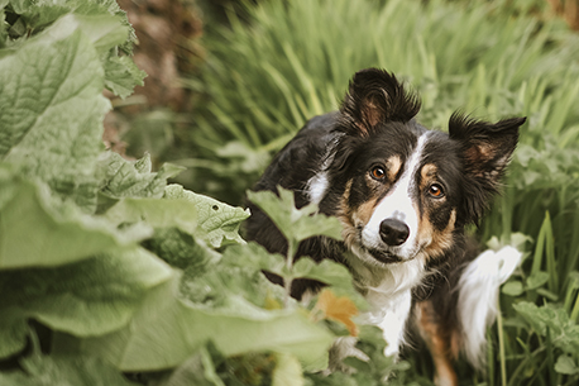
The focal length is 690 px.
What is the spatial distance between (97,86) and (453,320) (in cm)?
173

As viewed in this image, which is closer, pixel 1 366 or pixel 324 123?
pixel 1 366

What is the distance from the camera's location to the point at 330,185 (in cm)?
247

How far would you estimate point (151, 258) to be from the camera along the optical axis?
4.18 feet

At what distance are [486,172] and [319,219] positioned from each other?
1.27 meters

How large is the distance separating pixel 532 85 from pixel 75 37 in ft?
9.28

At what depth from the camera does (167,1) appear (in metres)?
5.20

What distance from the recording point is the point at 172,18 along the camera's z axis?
528 centimetres

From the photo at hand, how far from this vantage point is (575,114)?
143 inches

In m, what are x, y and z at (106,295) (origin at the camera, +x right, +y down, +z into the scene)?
(-0.32, 0.18, 1.27)

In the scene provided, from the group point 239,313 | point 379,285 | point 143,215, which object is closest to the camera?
point 239,313

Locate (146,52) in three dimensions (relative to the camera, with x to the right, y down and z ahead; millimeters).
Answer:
(-976, -973, 4906)

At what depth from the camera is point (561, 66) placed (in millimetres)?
4058

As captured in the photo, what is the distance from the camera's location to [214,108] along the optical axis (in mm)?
4190

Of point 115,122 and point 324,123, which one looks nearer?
point 324,123

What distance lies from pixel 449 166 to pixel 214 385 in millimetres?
1404

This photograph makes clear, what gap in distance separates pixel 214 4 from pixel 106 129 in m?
2.85

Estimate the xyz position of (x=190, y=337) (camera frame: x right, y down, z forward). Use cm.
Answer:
(-17, 26, 127)

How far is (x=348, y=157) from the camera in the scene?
2.44m

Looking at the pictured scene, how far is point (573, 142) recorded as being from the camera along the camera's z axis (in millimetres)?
3211

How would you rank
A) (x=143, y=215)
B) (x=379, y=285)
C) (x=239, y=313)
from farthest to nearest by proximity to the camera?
(x=379, y=285) → (x=143, y=215) → (x=239, y=313)

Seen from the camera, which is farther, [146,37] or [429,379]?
[146,37]

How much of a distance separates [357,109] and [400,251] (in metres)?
0.54
